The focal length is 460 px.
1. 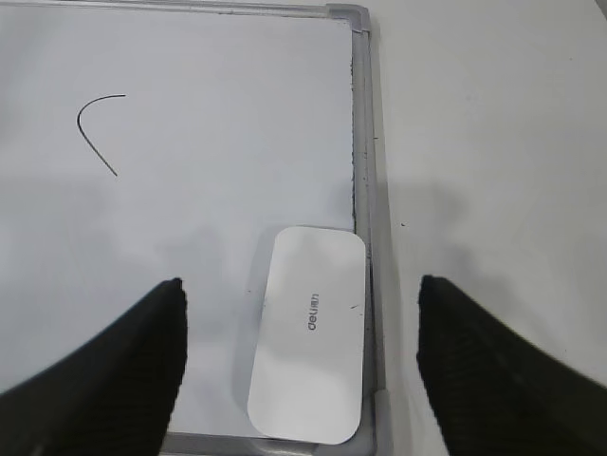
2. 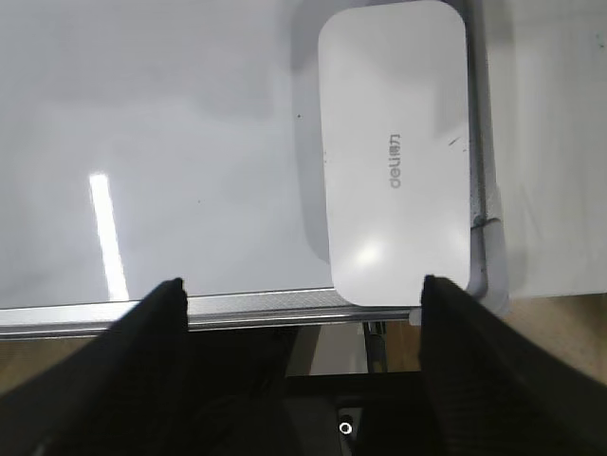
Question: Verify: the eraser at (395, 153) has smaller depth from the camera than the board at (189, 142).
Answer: yes

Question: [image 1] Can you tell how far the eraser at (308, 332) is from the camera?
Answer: approx. 282 mm

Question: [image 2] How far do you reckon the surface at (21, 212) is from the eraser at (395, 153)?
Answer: approx. 222 mm

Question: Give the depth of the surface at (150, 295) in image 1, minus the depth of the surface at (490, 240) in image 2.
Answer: -129 mm

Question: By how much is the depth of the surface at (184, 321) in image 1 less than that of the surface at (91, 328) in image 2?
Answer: 161 mm

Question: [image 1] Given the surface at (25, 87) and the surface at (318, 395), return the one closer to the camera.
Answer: the surface at (318, 395)

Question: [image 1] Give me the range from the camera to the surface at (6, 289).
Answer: approx. 327 mm

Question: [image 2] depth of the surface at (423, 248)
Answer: approx. 211 mm

